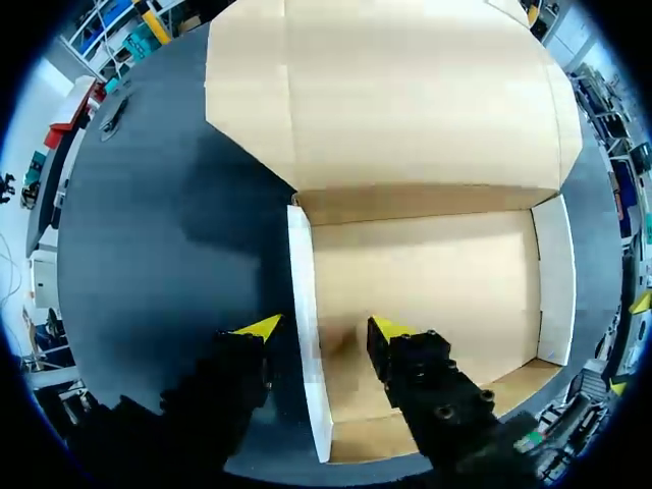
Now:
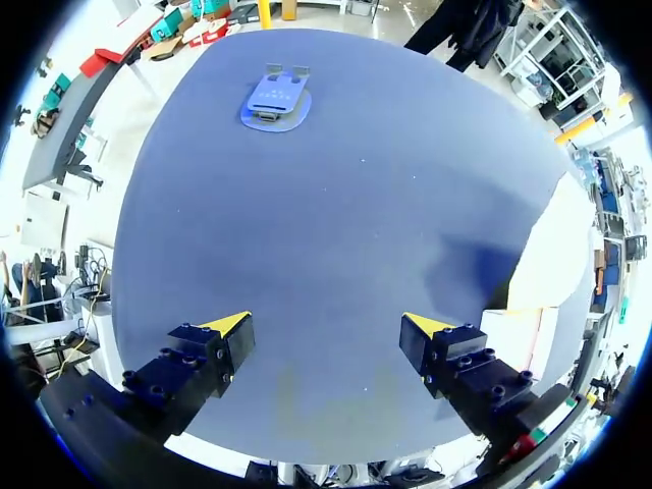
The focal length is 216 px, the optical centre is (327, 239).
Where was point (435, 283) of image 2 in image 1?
[185, 198]
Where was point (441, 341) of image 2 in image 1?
on the gripper
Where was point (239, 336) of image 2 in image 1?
on the gripper
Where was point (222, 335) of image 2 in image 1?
on the gripper
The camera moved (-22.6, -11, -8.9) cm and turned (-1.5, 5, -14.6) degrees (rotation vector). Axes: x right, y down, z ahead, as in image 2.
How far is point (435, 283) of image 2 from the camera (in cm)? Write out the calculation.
Match in image 1: (185, 198)
Lens distortion: too large to triangulate
Estimated depth ≈ 21.3 cm
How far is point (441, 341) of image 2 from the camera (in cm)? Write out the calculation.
Match in image 1: it moves with the camera, so can't triangulate
Estimated depth ≈ 6.8 cm
